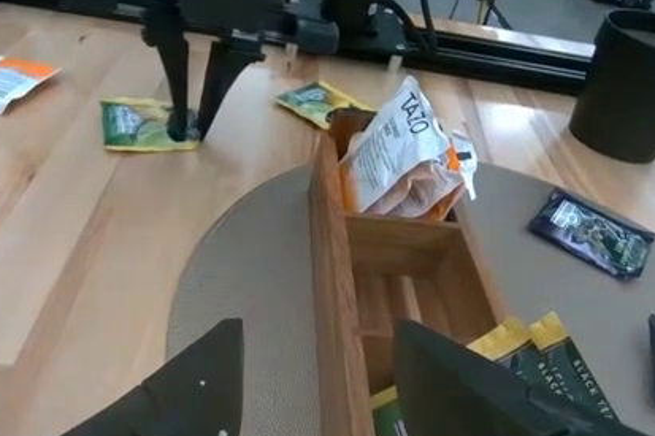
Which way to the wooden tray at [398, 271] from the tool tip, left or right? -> right
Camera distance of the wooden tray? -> approx. 293mm
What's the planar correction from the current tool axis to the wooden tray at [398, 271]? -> 59mm right; 57mm down
